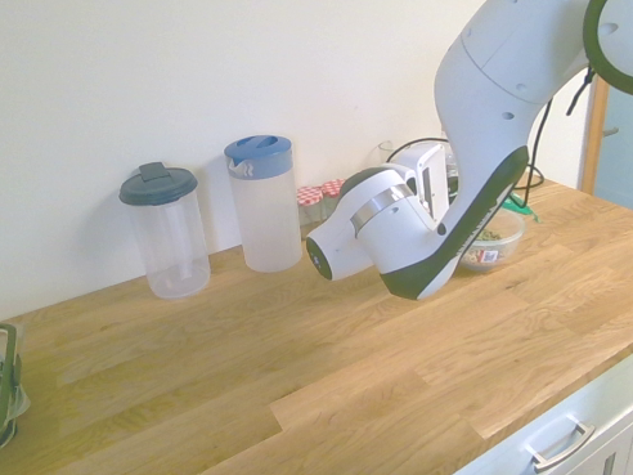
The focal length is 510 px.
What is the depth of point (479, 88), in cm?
47.0
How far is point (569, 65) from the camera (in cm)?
44.1
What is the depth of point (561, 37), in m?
0.421
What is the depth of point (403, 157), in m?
0.783
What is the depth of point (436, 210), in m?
0.817
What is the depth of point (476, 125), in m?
0.490
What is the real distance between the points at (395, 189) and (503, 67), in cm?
23.7
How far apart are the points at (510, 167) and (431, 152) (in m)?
0.273
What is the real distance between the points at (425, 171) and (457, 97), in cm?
30.0
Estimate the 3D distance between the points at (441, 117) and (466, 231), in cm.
12.9
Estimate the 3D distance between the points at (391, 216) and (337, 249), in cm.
9.4
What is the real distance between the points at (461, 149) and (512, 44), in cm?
11.7
